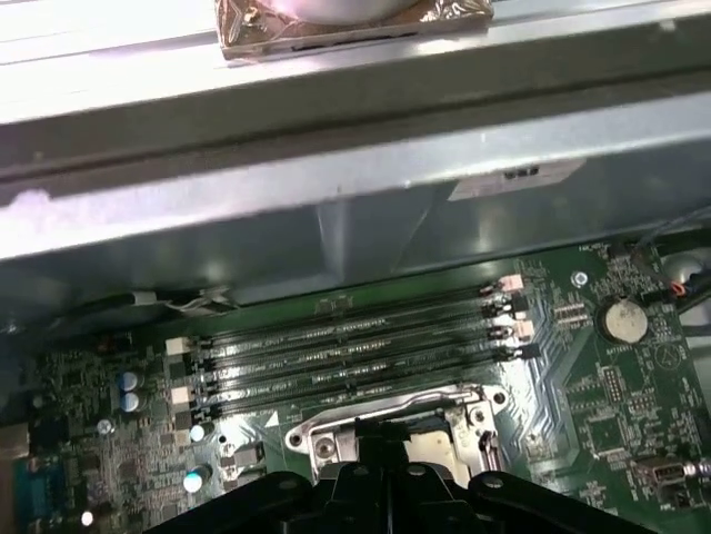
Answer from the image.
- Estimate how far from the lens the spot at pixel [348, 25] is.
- 10.0 in from the camera.
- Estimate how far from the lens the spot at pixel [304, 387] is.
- 7.9 in from the camera.
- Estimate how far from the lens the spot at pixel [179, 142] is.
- 2.4 in from the camera.
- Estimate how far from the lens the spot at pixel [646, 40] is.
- 2.6 in from the camera.
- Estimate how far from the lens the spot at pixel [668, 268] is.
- 9.1 in from the camera.
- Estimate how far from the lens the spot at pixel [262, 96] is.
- 2.4 in from the camera.
